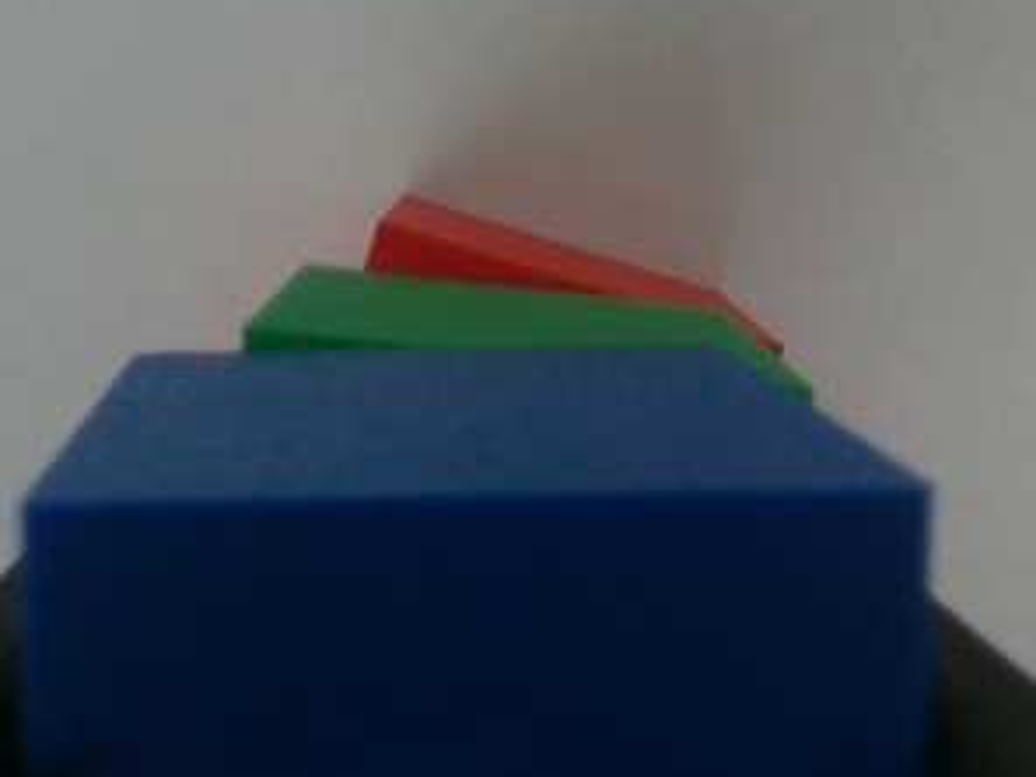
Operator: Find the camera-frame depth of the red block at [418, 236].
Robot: about 21.9 cm
